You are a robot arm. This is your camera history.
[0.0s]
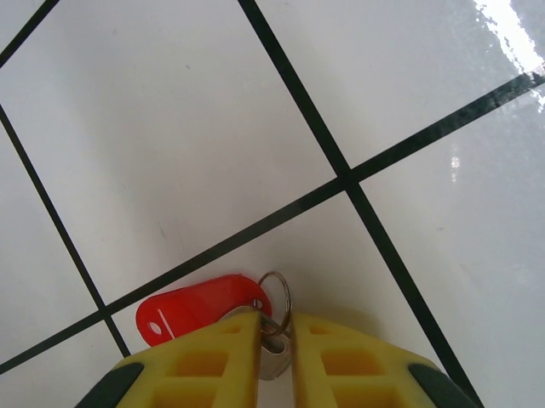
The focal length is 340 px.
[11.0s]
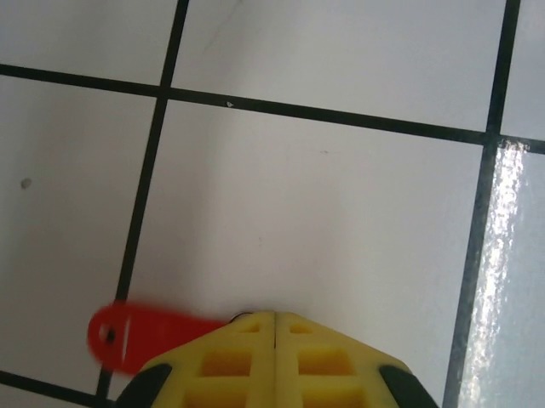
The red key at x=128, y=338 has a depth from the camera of 10 cm.
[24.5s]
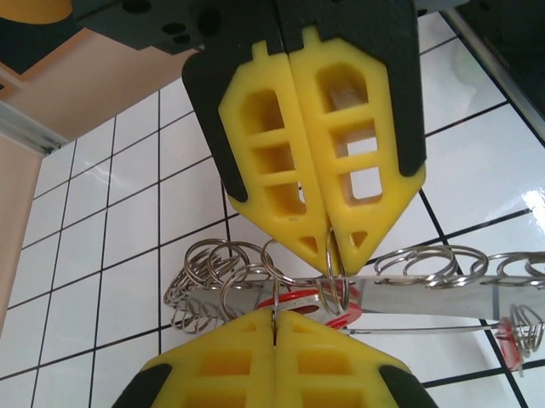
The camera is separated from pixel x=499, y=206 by 27 cm.
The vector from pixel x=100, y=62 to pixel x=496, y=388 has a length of 70 cm.
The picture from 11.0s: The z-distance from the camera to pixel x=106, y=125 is 11 cm.
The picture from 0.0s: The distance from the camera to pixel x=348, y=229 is 9 cm.
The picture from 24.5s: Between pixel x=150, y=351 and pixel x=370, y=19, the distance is 38 cm.
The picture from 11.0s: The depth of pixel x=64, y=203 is 11 cm.
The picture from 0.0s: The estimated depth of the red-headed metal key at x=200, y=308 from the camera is 10 cm.
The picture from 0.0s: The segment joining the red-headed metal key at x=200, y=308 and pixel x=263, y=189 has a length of 4 cm.
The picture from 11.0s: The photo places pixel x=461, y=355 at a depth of 9 cm.
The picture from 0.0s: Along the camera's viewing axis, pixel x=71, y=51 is 11 cm out.
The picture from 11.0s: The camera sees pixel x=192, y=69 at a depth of 11 cm.
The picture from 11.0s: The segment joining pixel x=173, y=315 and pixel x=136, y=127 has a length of 6 cm.
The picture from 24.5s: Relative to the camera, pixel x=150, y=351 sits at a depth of 36 cm.
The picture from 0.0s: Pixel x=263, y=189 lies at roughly 10 cm from the camera.
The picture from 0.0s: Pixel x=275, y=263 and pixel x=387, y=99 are 5 cm apart.
